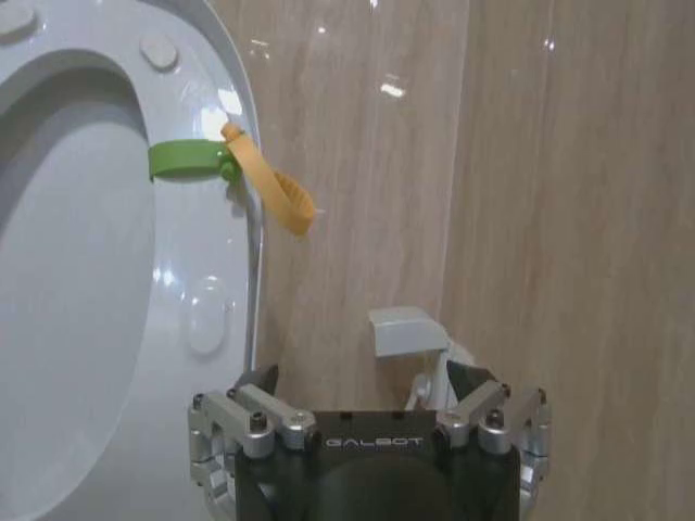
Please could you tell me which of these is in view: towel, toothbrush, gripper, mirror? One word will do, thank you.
Gripper
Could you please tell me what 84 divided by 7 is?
84 divided by 7 is 12.
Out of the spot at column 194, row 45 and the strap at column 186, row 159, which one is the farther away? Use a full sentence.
Comparing the spot at column 194, row 45 with the strap at column 186, row 159, the object at greater depth is the spot at column 194, row 45.
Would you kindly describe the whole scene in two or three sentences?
A black and silver robot gripper reaches in from the bottom of the view, next to a raised white toilet seat on the left. A green and orange strap is looped around the seat. Behind them is a glossy beige surface with a wood-like grain, and a white fixture sits just beyond the gripper.
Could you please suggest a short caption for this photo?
Robot gripper beside a toilet seat
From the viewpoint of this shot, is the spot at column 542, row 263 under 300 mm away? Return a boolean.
false
